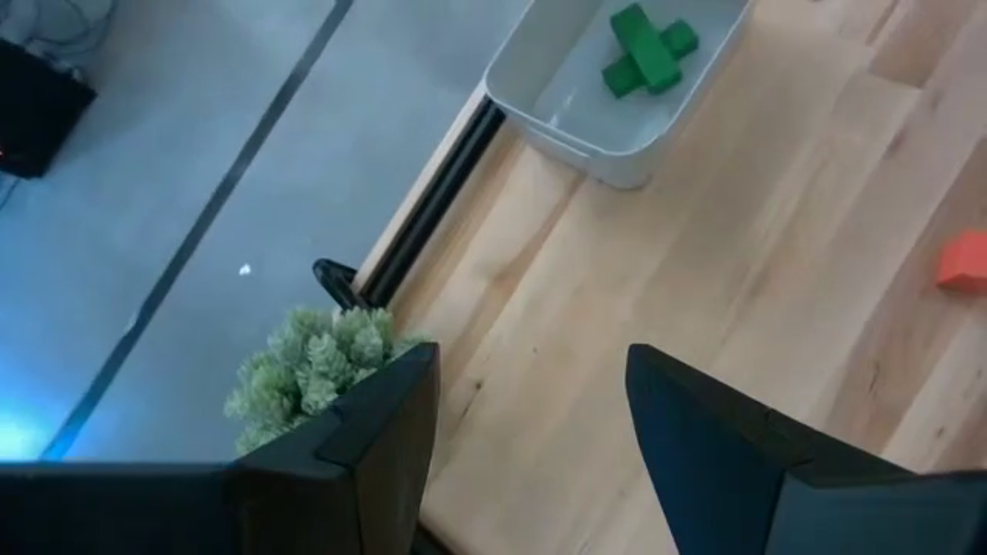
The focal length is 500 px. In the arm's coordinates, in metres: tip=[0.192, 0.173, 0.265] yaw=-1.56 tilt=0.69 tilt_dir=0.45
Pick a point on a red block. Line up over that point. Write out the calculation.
Red block: pixel (964, 255)
Where the gripper would land: (640, 402)
Gap right in the picture ≈ 0.197 m
Gap up in the picture ≈ 0.082 m
Picture right, in the arm's axes = (cos(yaw), sin(yaw)) = (cos(-1.56), sin(-1.56)) = (0.011, -1.000)
Picture up, in the arm's axes = (-sin(yaw), cos(yaw)) = (1.000, 0.011)
Move = gap right * picture right + gap up * picture up = 0.197 * (0.011, -1.000) + 0.082 * (1.000, 0.011) = (0.084, -0.196) m
New position = tip + move = (0.192, 0.173) + (0.084, -0.196) = (0.276, -0.023) m
Distance to move = sqrt(0.084^2 + (-0.196)^2) = 0.213 m
Lined up before moving (within 0.02 m)? 0.213 >= 0.02, so no
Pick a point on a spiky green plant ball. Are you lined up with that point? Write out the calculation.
Spiky green plant ball: pixel (330, 347)
Where the gripper would land: (640, 402)
Gap right in the picture ≈ -0.171 m
Gap up in the picture ≈ 0.031 m
Picture right, in the arm's axes = (cos(yaw), sin(yaw)) = (cos(-1.56), sin(-1.56)) = (0.011, -1.000)
Picture up, in the arm's axes = (-sin(yaw), cos(yaw)) = (1.000, 0.011)
Move = gap right * picture right + gap up * picture up = -0.171 * (0.011, -1.000) + 0.031 * (1.000, 0.011) = (0.029, 0.171) m
New position = tip + move = (0.192, 0.173) + (0.029, 0.171) = (0.221, 0.344) m
Distance to move = sqrt(0.029^2 + 0.171^2) = 0.173 m
Lined up (within 0.02 m)? 0.173 >= 0.02, so no
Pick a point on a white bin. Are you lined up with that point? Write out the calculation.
White bin: pixel (605, 133)
Where the gripper would land: (640, 402)
Gap right in the picture ≈ -0.011 m
Gap up in the picture ≈ 0.216 m
Picture right, in the arm's axes = (cos(yaw), sin(yaw)) = (cos(-1.56), sin(-1.56)) = (0.011, -1.000)
Picture up, in the arm's axes = (-sin(yaw), cos(yaw)) = (1.000, 0.011)
Move = gap right * picture right + gap up * picture up = -0.011 * (0.011, -1.000) + 0.216 * (1.000, 0.011) = (0.216, 0.013) m
New position = tip + move = (0.192, 0.173) + (0.216, 0.013) = (0.408, 0.186) m
Distance to move = sqrt(0.216^2 + 0.013^2) = 0.216 m
Lined up (within 0.02 m)? 0.216 >= 0.02, so no
